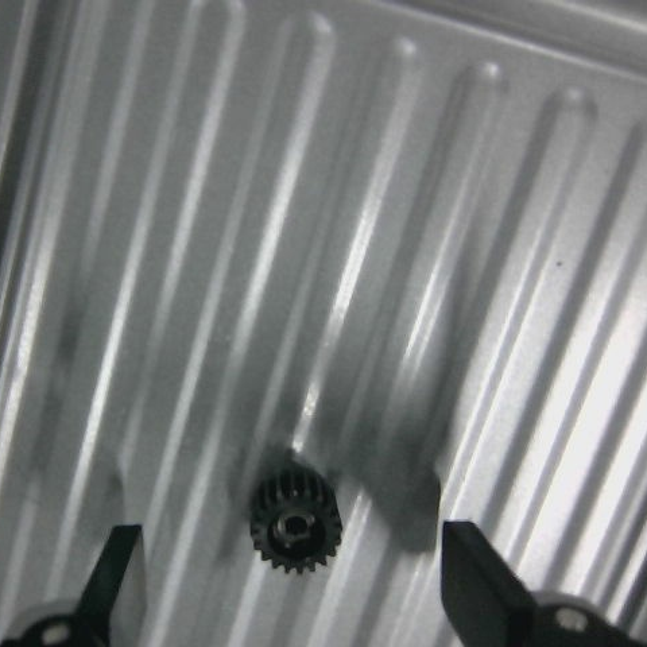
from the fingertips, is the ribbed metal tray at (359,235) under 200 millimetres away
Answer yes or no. yes
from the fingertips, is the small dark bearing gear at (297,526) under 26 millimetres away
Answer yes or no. yes
